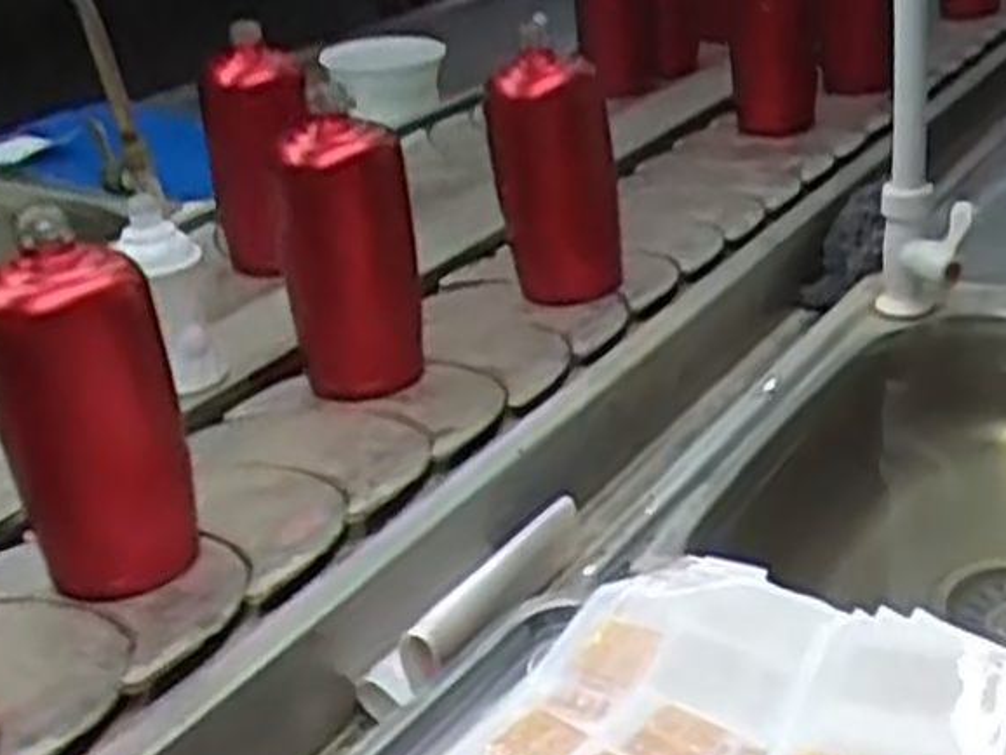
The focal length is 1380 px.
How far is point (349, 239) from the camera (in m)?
0.845
